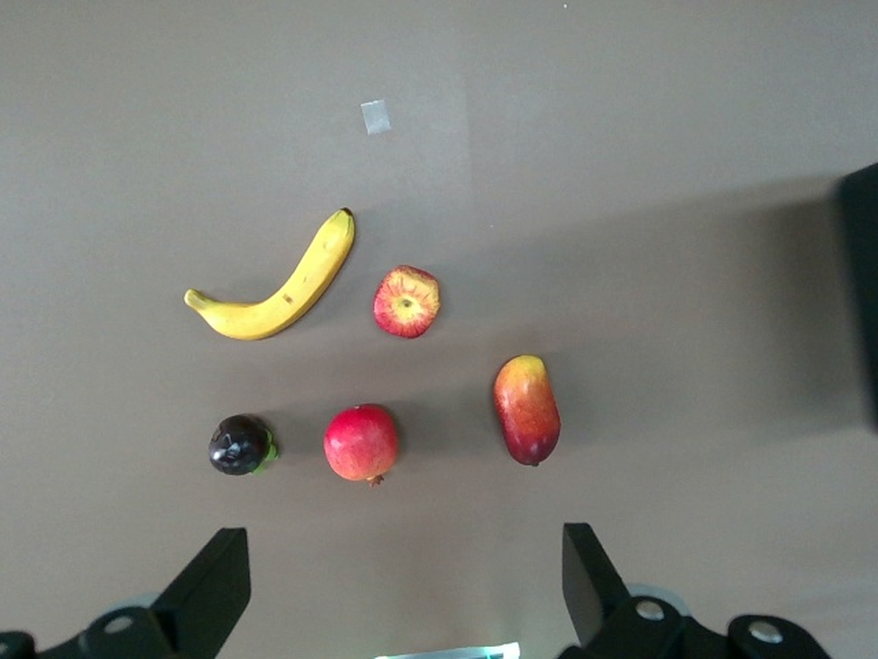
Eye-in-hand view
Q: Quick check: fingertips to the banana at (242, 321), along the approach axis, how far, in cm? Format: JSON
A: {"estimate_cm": 38.2}
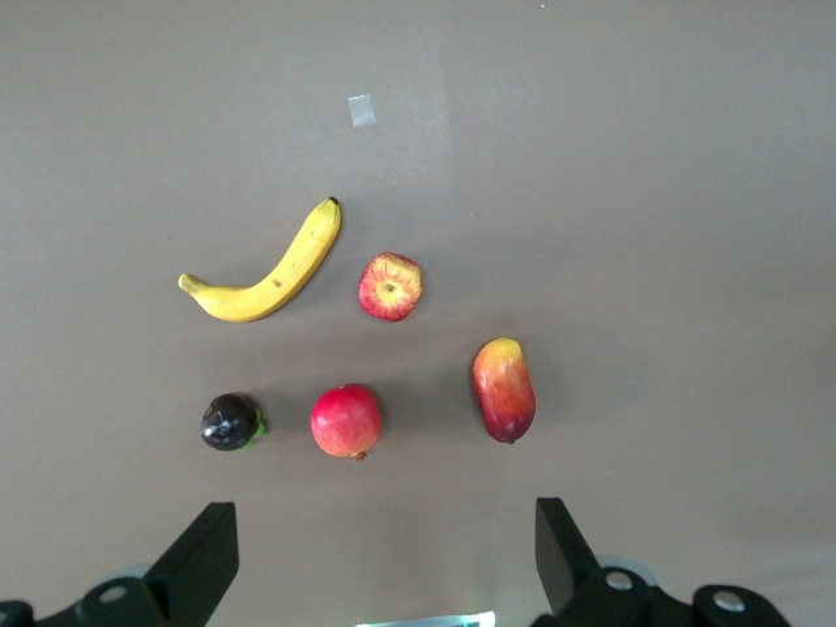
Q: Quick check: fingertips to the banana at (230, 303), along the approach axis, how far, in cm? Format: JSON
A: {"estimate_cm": 38.2}
